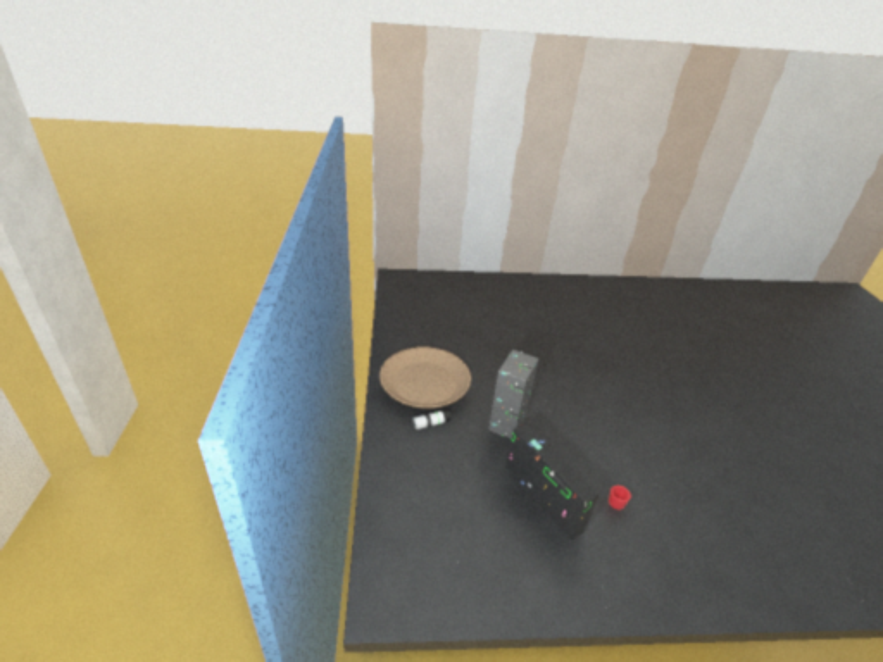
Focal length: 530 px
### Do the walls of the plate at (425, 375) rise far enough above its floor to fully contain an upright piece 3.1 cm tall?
no

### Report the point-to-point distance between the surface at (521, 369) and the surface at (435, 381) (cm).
23.2

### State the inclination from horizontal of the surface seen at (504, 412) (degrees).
90

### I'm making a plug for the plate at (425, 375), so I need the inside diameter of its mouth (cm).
17.6

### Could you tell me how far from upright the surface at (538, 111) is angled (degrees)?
0

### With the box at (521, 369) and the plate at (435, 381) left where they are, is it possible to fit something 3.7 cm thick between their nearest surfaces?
yes

